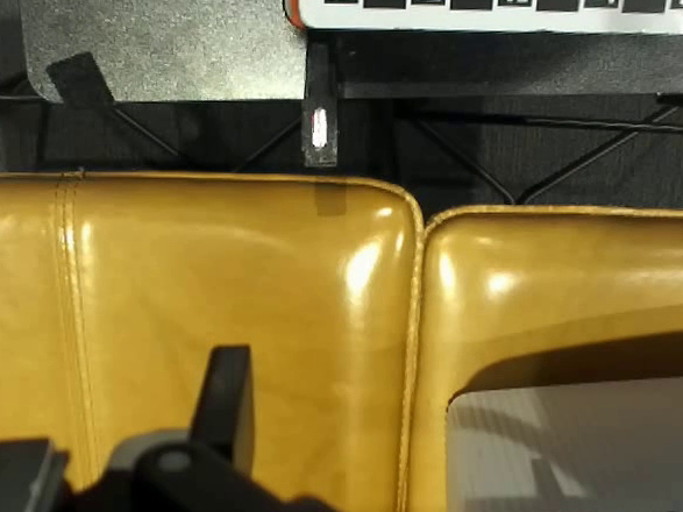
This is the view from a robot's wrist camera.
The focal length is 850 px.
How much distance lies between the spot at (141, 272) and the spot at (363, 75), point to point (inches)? 7.6 inches
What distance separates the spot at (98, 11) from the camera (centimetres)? 44.3 centimetres
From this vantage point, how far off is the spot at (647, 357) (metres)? 0.541 metres
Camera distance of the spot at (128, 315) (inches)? 21.4 inches
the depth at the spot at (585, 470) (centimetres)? 41.6 centimetres
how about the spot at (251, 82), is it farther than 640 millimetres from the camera nope
